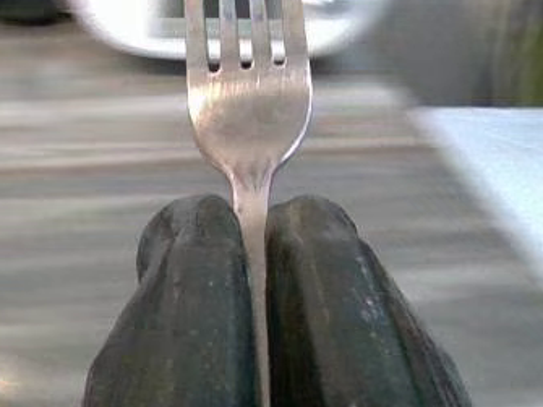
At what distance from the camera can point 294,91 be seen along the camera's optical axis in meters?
0.118

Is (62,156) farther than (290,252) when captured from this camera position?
Yes

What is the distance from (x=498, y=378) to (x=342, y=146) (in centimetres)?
21.9

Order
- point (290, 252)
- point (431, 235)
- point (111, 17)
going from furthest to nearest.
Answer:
point (111, 17)
point (431, 235)
point (290, 252)

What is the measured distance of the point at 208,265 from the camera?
0.248ft

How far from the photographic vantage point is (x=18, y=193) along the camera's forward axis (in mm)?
344

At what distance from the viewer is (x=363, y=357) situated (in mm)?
64

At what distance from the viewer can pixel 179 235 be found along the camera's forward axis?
0.086 metres

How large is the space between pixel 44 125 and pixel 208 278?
1.308 feet

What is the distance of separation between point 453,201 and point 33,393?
0.247 meters

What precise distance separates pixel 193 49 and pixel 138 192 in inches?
9.41

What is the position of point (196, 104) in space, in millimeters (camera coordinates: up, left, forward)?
(18, 14, 118)

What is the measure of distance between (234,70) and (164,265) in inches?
2.10

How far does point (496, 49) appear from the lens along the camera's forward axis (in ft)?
2.971

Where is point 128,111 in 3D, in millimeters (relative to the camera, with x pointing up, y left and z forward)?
(68, 105, 473)

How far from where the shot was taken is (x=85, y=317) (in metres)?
0.253

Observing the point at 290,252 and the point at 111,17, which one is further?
the point at 111,17

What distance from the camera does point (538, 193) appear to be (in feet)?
1.320

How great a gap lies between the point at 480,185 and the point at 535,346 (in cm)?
15.5

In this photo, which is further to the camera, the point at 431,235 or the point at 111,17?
the point at 111,17

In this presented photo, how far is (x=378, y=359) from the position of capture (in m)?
0.064

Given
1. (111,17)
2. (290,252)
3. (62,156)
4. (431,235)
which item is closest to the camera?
(290,252)

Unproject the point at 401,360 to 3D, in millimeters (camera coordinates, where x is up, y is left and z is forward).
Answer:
(-15, -12, 65)
